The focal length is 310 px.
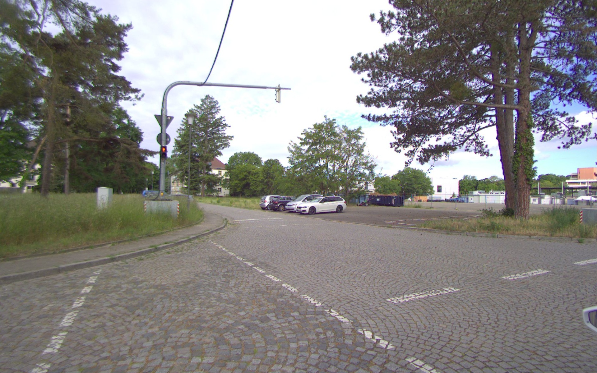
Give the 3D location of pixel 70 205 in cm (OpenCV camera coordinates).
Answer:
(-686, 49, 912)

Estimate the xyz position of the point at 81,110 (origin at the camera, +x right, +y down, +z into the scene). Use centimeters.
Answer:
(-716, -246, 1000)

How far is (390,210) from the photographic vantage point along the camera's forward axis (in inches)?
964

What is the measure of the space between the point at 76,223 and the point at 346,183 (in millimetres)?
32758

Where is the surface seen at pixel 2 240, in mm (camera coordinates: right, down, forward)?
(-6709, 1123, 6871)

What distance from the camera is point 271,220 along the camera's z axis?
16.4 meters

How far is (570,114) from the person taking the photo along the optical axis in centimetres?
1882

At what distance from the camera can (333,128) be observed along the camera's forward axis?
115ft

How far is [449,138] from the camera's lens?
21306 millimetres

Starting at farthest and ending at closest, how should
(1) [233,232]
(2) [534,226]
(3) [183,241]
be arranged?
(2) [534,226] → (1) [233,232] → (3) [183,241]

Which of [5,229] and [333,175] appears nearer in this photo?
[5,229]

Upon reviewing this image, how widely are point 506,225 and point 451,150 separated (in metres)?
8.81

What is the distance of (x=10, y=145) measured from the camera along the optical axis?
199ft

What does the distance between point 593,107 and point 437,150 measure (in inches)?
314

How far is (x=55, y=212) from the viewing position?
28.1 ft

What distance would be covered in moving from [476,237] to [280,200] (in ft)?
66.9

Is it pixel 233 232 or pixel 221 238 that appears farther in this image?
pixel 233 232

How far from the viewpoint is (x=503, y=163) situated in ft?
57.6

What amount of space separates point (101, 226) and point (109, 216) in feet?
1.41

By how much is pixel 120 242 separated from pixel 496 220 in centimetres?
1437

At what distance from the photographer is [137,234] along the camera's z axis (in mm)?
9999

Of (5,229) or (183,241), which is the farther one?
(183,241)

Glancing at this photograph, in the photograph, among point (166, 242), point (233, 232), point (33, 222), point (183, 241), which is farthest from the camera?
point (233, 232)
